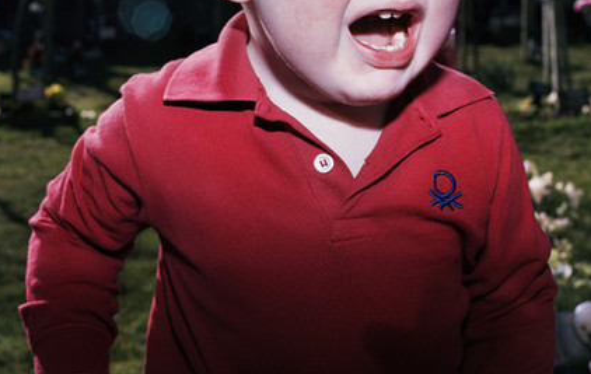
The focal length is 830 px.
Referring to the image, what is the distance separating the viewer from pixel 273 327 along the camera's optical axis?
1.02 meters

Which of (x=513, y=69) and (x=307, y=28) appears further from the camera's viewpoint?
(x=513, y=69)

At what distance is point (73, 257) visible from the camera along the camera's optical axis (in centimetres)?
107

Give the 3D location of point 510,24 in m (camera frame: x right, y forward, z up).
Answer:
(3.29, 12.71, 2.49)

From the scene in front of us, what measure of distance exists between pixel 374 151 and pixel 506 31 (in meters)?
12.0

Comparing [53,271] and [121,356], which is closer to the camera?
[53,271]

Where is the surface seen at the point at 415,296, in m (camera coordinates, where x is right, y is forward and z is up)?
(0.14, 1.02, -0.13)

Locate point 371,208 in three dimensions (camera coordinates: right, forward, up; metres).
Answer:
(0.09, 0.97, -0.02)

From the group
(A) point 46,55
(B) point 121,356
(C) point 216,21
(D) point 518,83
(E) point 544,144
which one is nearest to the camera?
(C) point 216,21

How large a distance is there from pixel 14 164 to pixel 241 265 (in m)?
3.58

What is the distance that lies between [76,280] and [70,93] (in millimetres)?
6314

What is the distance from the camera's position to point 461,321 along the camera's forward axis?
1101 millimetres

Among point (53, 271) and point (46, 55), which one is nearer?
point (53, 271)

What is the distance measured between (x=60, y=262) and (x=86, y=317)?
84mm

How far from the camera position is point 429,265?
102cm

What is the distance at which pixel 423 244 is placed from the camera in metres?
1.01

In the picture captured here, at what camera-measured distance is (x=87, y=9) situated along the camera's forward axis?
1211cm

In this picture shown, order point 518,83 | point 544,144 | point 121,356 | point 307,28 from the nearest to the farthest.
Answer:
point 307,28 → point 121,356 → point 544,144 → point 518,83

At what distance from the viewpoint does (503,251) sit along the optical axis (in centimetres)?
104

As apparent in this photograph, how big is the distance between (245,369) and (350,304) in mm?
164

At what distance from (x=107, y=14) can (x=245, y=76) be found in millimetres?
11611

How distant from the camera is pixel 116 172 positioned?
103cm

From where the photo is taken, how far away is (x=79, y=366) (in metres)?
1.08
